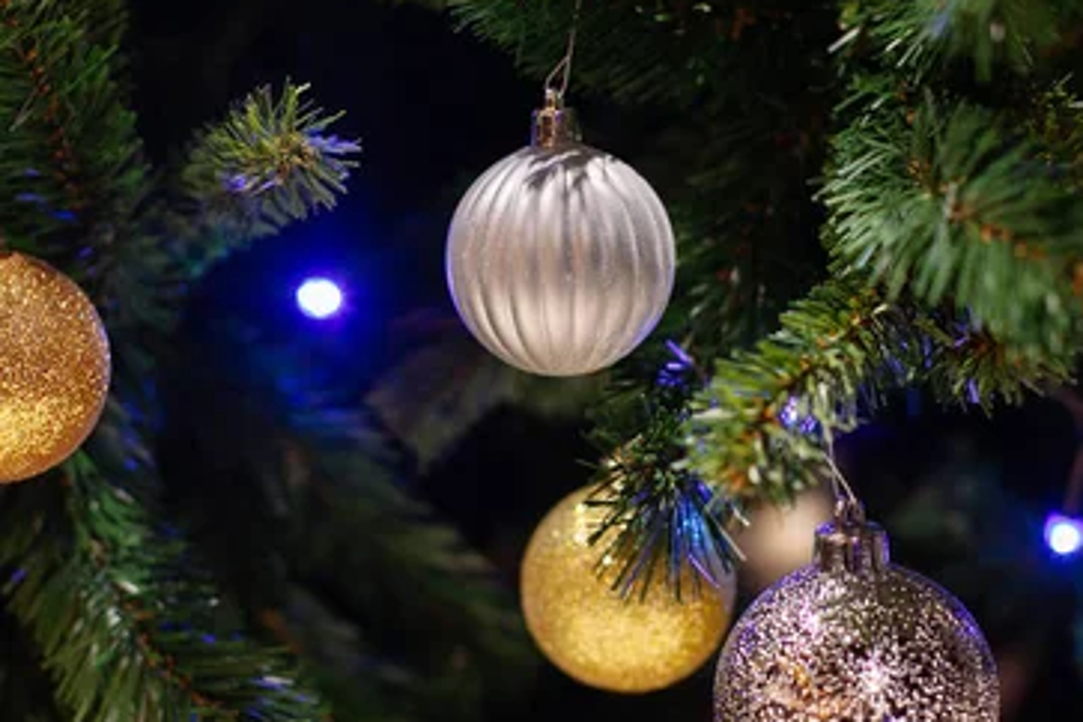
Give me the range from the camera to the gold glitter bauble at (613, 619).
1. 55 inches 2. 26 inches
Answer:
2.
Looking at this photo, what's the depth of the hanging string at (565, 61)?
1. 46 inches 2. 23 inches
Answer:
2.
